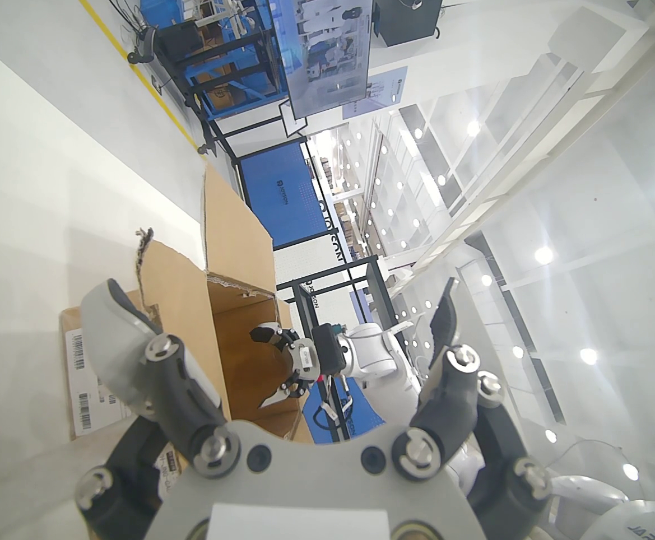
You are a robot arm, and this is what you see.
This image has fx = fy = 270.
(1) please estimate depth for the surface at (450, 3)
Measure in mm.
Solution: 2900mm
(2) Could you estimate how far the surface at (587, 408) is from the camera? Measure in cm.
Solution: 405.7cm
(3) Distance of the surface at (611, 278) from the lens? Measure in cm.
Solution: 366.0cm
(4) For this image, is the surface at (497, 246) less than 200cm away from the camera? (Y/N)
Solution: N
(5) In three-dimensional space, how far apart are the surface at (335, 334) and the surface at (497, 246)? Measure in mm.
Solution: 5641mm
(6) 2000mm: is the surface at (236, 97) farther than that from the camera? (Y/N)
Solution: Y
